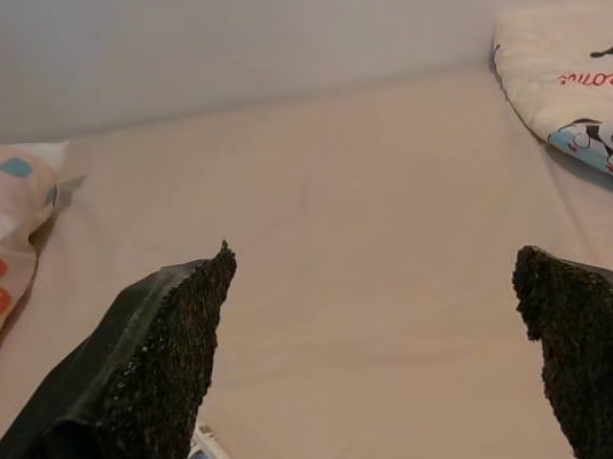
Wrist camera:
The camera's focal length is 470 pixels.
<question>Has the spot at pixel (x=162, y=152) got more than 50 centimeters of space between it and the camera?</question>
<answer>yes</answer>
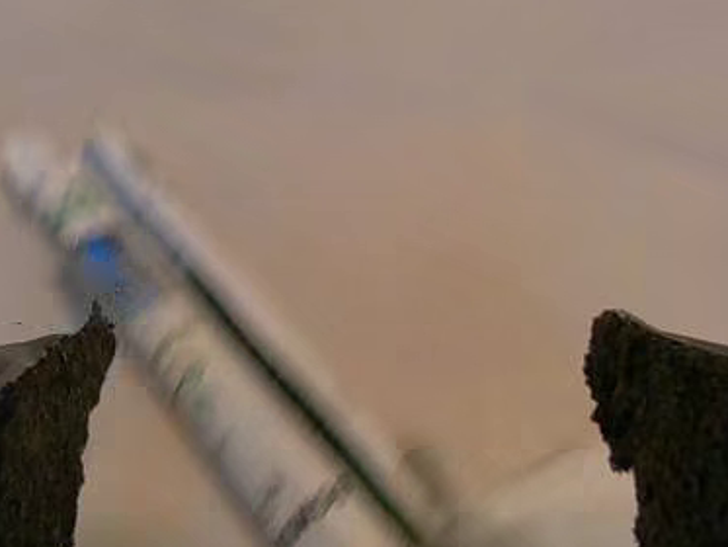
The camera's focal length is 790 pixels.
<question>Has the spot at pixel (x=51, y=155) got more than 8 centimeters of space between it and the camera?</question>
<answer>yes</answer>
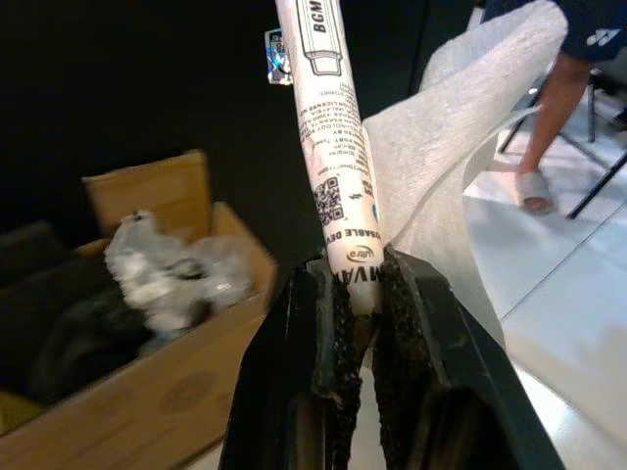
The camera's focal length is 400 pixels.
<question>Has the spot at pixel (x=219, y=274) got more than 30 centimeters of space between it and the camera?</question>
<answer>yes</answer>
